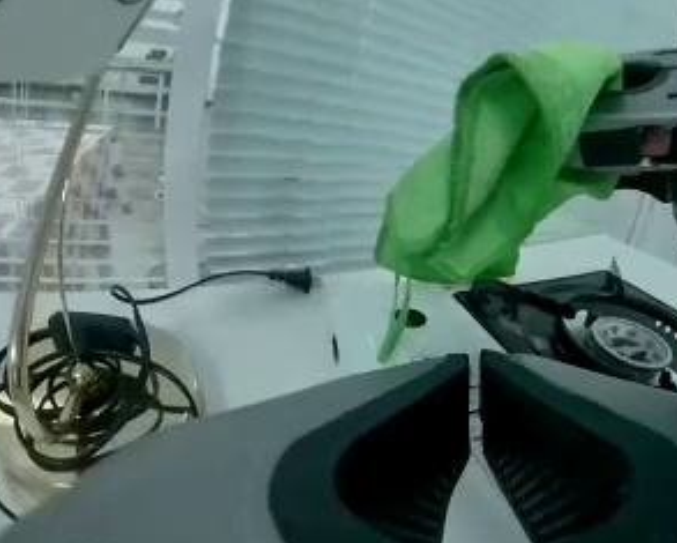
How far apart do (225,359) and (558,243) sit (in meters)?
0.587

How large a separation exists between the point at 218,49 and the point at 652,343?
0.475m

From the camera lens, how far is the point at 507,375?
93 mm

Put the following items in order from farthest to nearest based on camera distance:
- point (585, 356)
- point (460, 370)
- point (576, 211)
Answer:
1. point (576, 211)
2. point (585, 356)
3. point (460, 370)

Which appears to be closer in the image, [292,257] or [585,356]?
[585,356]

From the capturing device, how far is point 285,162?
0.395 metres

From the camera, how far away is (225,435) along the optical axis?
3.07 inches

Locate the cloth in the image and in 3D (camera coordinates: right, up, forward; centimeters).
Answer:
(493,169), at (5.7, 3.8, 11.9)

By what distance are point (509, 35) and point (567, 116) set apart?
0.418 m

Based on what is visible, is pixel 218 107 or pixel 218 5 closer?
pixel 218 5

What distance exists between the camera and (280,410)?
8.6 centimetres

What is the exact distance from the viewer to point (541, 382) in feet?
0.274

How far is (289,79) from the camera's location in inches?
13.68

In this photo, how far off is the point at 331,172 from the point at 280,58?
5.59 inches

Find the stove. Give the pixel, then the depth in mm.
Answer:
(634, 336), 223 mm

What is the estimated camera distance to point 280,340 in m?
0.338

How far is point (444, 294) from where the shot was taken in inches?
10.59

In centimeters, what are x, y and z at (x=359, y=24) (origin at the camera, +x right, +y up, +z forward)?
(0.7, 26.9, 33.0)

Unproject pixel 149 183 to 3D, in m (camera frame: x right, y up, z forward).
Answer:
(-0.185, 0.075, 0.335)
